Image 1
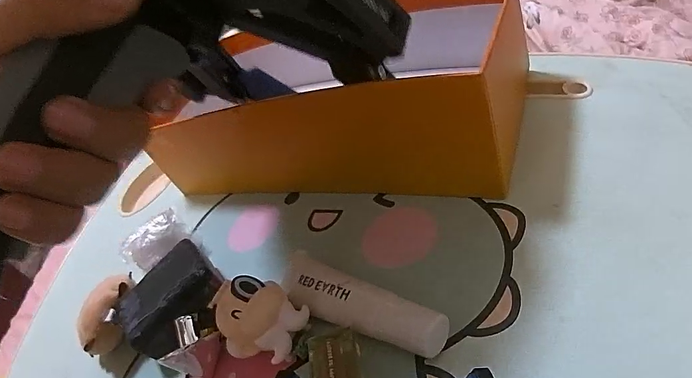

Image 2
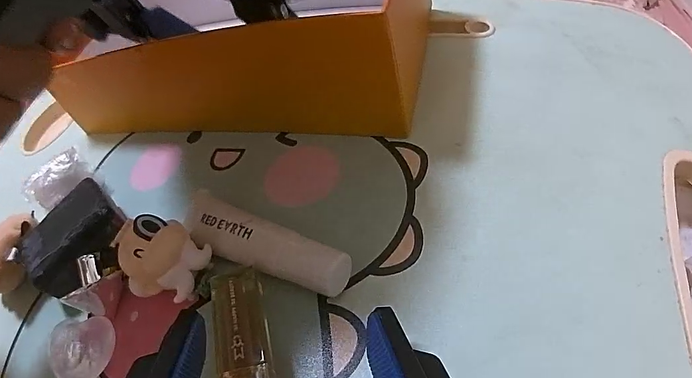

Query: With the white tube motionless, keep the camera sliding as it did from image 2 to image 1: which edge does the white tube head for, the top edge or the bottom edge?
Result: The bottom edge.
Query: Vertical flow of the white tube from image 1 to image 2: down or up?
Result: Up.
